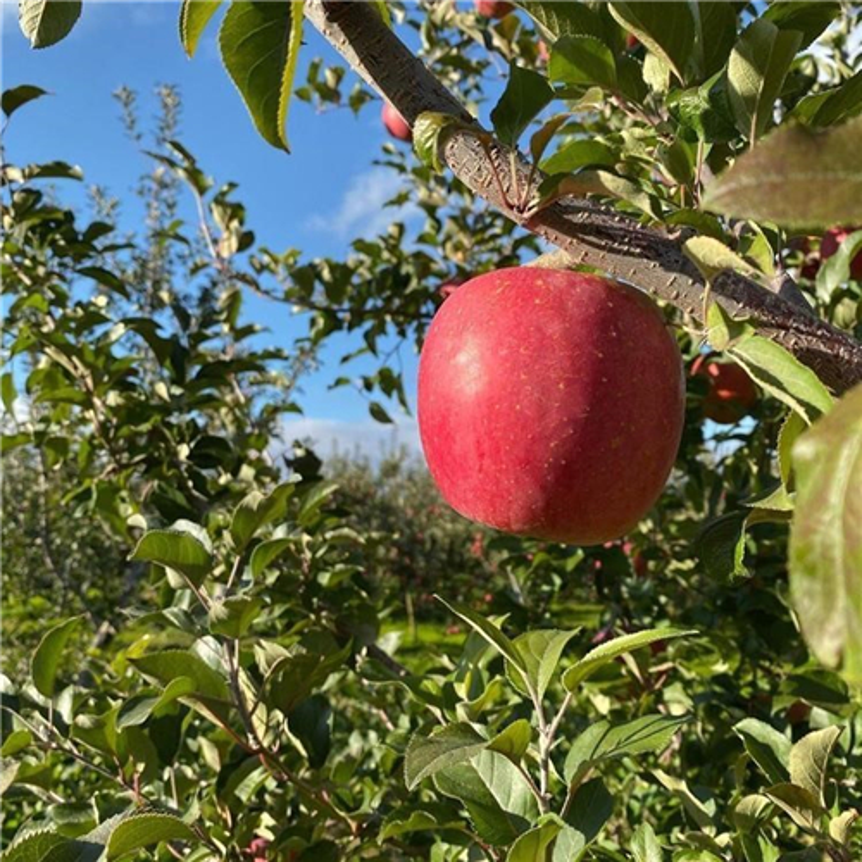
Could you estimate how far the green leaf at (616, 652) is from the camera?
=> Looks like 68.5 cm.
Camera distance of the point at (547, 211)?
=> Estimated at 67.5 cm.
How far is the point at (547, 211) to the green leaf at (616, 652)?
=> Roughly 22.0 cm.
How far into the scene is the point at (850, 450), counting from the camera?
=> About 44.2 cm.
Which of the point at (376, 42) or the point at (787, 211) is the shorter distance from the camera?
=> Should be the point at (787, 211).
